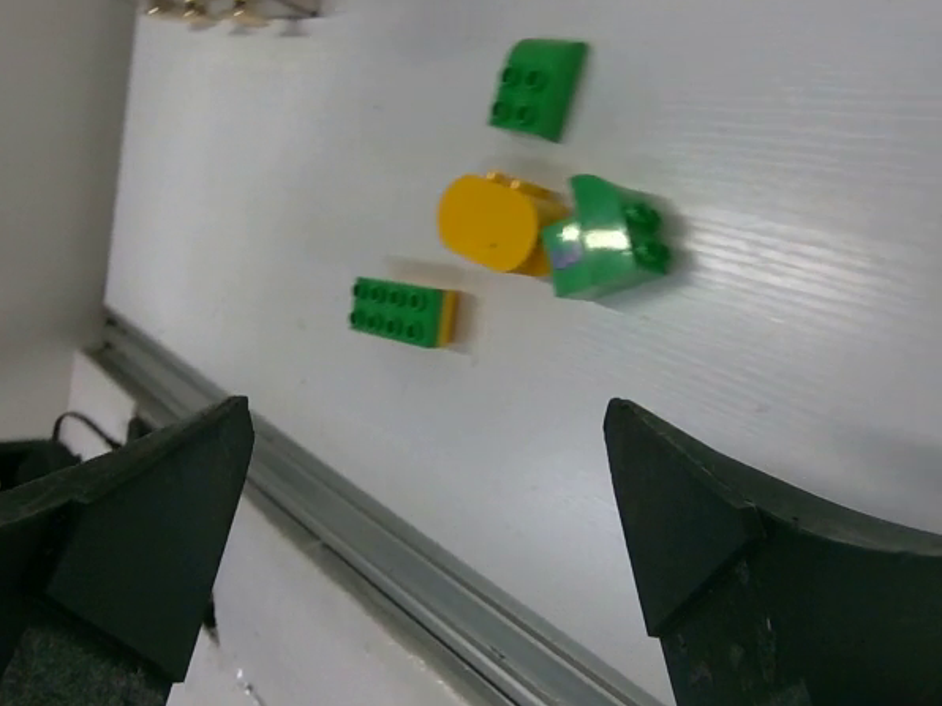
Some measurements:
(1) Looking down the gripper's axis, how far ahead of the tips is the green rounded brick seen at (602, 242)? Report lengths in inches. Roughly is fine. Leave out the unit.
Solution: 4
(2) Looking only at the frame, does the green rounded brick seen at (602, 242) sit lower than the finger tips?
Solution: no
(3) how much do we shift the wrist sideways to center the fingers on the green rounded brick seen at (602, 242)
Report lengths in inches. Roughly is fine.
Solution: right by 3
